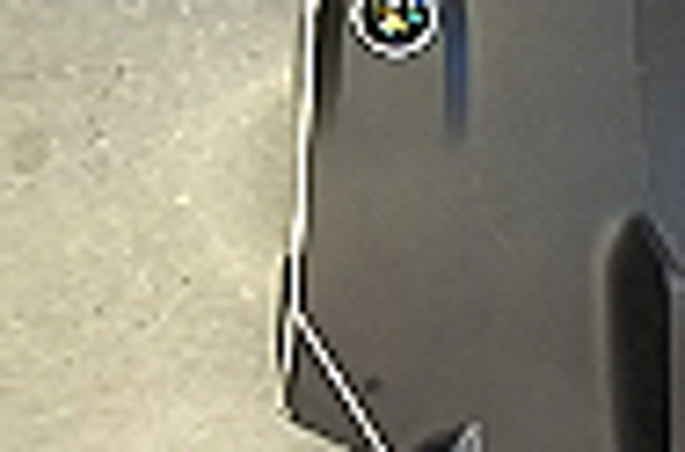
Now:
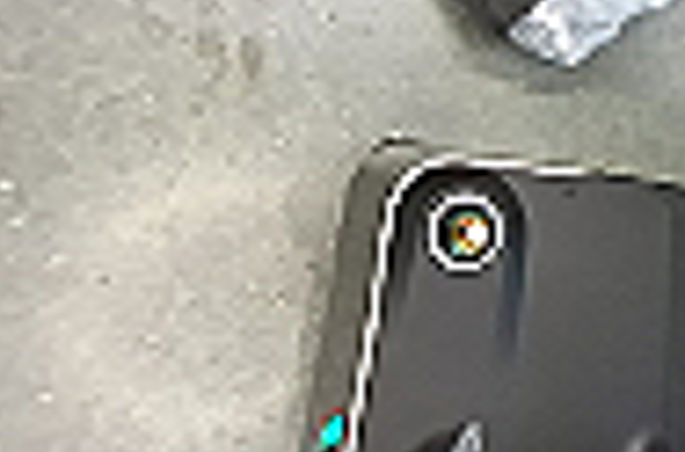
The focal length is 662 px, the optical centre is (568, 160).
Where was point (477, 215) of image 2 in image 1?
[408, 1]
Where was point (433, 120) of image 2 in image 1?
out of view
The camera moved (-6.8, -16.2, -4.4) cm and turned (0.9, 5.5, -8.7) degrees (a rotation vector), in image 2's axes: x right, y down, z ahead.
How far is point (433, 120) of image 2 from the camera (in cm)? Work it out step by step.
Match in image 1: out of view, so can't triangulate
Estimated depth ~ 76.7 cm
